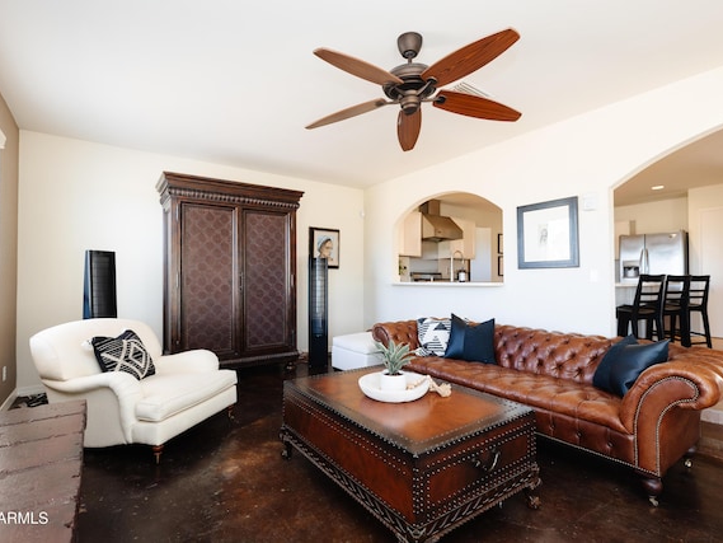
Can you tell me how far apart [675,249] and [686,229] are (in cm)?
58

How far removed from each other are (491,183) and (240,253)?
294 cm

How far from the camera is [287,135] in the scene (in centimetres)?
382

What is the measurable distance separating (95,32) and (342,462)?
112 inches

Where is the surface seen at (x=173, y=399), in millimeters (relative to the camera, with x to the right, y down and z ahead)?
(-1239, 847, 2475)

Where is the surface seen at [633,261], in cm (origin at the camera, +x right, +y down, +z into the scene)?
(472, -17, 648)

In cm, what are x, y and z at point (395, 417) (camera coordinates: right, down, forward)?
(18, 75, 192)

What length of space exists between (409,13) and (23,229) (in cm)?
412

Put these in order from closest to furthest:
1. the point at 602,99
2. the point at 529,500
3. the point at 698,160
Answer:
the point at 529,500, the point at 602,99, the point at 698,160

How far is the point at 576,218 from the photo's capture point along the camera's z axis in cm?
340

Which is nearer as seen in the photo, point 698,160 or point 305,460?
point 305,460

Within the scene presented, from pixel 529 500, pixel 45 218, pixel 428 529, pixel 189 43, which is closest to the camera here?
pixel 428 529

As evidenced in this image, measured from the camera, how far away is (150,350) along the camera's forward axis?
320cm

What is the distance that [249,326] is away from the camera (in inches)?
173

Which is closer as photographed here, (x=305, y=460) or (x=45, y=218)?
(x=305, y=460)

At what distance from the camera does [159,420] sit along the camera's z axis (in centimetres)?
239

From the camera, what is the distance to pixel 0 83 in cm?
286

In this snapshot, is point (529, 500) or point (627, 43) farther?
point (627, 43)

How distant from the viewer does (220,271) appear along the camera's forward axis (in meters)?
4.20

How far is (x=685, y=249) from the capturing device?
237 inches

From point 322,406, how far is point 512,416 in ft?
3.36

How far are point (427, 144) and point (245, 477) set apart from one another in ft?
11.5

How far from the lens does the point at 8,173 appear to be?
336 cm
